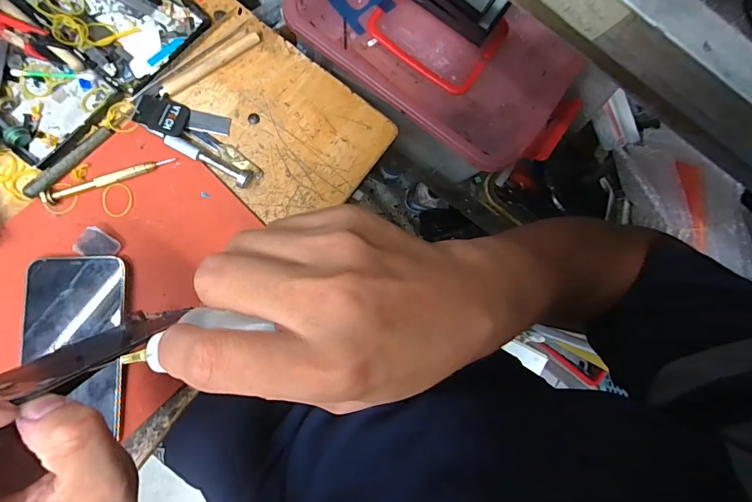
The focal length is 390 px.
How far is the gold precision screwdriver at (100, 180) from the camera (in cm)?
34.7
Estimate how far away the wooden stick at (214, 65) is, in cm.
37.4
